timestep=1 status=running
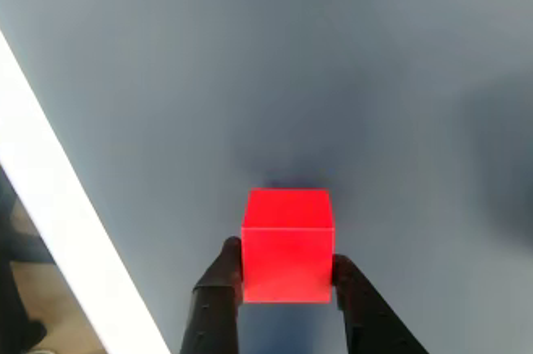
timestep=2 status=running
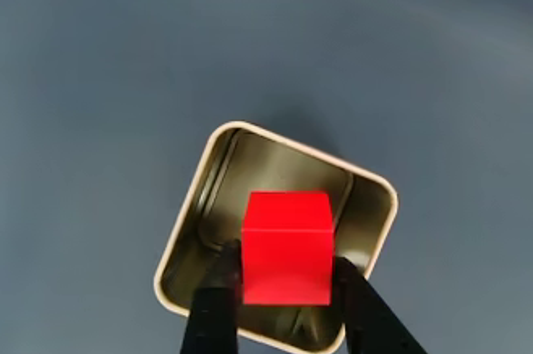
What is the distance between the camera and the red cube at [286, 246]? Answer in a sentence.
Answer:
I'd say 13.9 cm.
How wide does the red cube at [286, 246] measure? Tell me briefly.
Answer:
3.2 cm or so.
